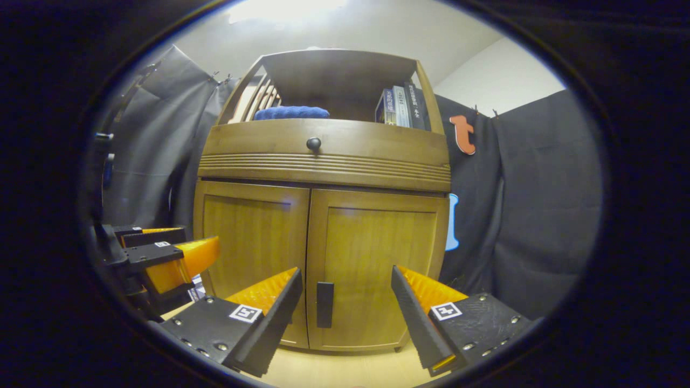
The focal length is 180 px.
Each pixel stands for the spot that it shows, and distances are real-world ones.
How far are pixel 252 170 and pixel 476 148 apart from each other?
1071mm

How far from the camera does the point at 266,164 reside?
28.6 centimetres

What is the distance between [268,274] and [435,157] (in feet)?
1.385

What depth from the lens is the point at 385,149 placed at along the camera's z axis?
0.996 feet

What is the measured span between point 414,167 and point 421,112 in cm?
28.7

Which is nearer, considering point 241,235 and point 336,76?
point 241,235

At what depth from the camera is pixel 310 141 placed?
27.9cm

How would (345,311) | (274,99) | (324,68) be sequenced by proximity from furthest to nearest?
(274,99) > (324,68) > (345,311)

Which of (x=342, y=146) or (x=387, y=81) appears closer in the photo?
(x=342, y=146)

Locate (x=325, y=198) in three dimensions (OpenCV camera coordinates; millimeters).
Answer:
(-34, -1, 290)

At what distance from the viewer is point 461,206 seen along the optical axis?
2.356ft

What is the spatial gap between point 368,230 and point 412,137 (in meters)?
0.227

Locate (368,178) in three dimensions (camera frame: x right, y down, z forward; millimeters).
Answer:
(40, -39, 294)

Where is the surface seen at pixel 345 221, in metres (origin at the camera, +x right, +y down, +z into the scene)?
(0.000, 0.044, 0.290)

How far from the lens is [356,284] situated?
0.281 m

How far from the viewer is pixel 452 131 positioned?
0.743 metres

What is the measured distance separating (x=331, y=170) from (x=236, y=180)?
0.192 meters

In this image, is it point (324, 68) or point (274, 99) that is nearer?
point (324, 68)

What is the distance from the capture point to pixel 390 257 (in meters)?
0.288

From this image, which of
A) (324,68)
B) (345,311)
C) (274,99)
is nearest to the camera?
(345,311)

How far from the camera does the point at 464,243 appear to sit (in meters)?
0.705

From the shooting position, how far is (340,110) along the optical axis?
64.7cm

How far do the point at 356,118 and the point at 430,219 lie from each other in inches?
22.12
